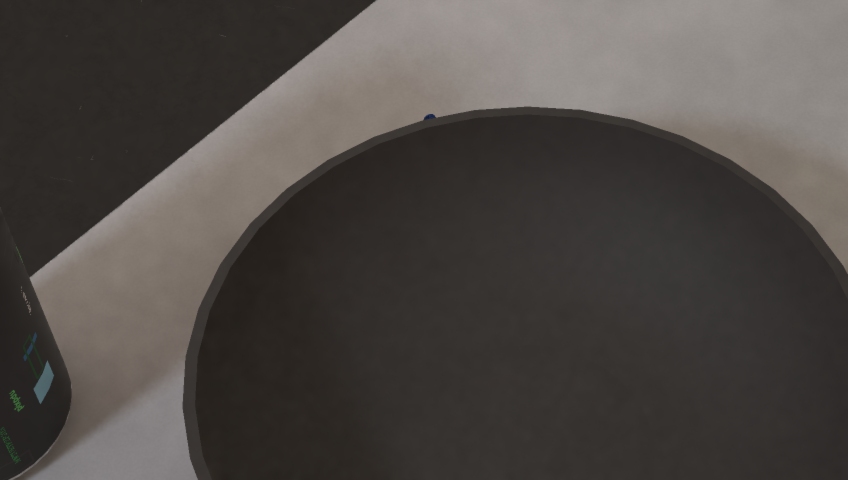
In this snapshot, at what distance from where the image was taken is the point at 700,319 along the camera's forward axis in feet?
1.349

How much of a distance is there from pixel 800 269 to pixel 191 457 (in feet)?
0.530

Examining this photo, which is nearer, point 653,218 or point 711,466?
point 711,466

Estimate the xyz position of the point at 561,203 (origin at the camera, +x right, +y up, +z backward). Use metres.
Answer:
(0.039, 0.010, -0.426)

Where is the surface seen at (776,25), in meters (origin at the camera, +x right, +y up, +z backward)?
(0.116, 0.071, -0.499)

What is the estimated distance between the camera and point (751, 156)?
46.4 cm

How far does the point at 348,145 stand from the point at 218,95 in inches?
41.67

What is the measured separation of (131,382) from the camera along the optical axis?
1.387 ft

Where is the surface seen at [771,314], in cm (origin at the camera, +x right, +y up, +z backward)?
(9.1, -2.0, -39.8)

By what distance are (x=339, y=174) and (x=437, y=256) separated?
0.039 metres

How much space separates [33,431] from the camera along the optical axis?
0.395m

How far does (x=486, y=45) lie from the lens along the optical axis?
0.500 metres

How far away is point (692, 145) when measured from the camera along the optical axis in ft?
1.331

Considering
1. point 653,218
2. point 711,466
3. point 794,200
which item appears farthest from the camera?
point 794,200

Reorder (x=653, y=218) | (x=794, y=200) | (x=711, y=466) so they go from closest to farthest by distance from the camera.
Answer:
1. (x=711, y=466)
2. (x=653, y=218)
3. (x=794, y=200)

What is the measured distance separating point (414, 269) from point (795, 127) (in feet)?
0.439

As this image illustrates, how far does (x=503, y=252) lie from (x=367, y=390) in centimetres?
5.6

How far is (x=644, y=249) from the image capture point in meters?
0.421

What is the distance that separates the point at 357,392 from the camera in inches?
16.13

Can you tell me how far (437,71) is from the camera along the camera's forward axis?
49.3 cm

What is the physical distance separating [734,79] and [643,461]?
0.484 feet

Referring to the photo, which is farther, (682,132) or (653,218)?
(682,132)
